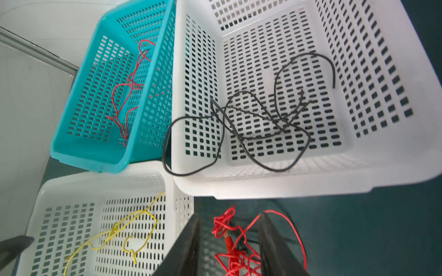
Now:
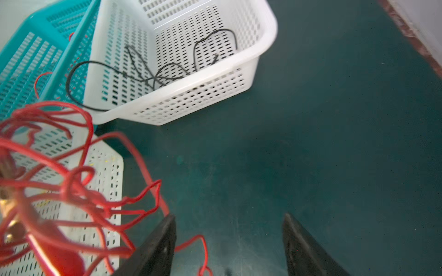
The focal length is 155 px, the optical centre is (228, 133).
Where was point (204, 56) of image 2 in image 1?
[286, 87]
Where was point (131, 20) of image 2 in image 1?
[202, 31]
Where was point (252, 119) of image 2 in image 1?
hidden
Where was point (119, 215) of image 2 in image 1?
hidden
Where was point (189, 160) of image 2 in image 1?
hidden
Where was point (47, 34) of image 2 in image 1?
[118, 37]
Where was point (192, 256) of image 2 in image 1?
out of view
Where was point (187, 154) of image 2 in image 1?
[260, 209]
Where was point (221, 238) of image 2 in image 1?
out of view
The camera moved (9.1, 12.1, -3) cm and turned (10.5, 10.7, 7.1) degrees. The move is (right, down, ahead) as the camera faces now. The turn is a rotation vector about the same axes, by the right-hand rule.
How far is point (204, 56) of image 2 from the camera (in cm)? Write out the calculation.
Same point in image 1: (286, 87)
Lens distortion: small
Without the rotation = (286, 87) rotated by (-10.5, -10.7, -7.1) degrees = (249, 114)
Parallax in y = 114 − 56 = 58 px
Pixels from centre = 114 − 133 = -19 px
Depth = (focal length × move down − pixels from centre × move ahead) ÷ parallax = (155 × 12.1 − (-19) × (-3)) ÷ 58 = (1875.5 − 57) ÷ 58 = 1818.5 ÷ 58 = 31.4 cm
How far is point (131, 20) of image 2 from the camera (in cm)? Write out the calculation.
Same point in image 1: (202, 31)
Lens distortion: small, but non-square pixels can throw off triangulation
Depth ≈ 35.4 cm
